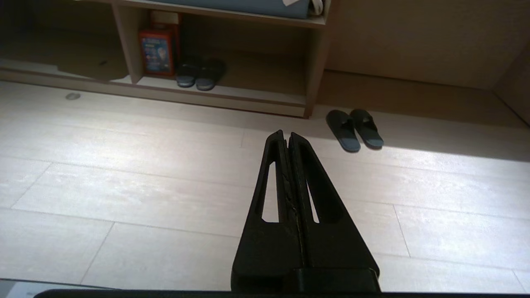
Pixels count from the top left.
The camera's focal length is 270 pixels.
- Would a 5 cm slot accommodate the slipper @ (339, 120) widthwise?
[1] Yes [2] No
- [2] No
